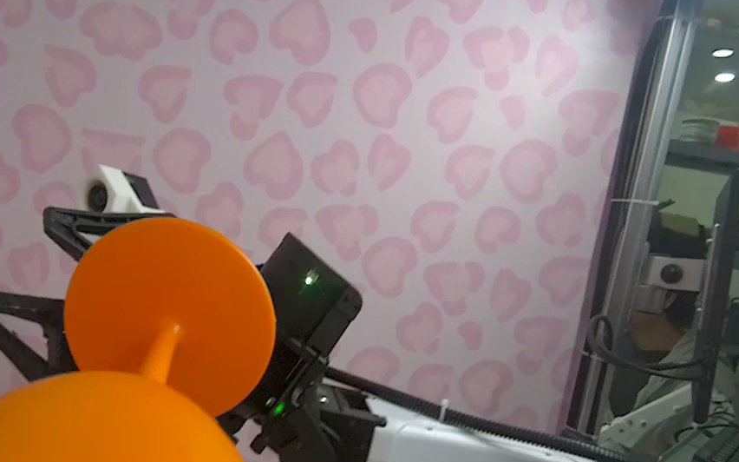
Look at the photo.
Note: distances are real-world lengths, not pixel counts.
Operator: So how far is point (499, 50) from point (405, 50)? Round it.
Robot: 4 inches
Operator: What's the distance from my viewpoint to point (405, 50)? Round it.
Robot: 30 inches
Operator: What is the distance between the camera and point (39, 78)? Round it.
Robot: 27 inches
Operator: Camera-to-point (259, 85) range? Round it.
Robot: 29 inches
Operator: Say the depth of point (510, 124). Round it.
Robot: 31 inches
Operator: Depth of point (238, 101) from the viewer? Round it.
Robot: 29 inches
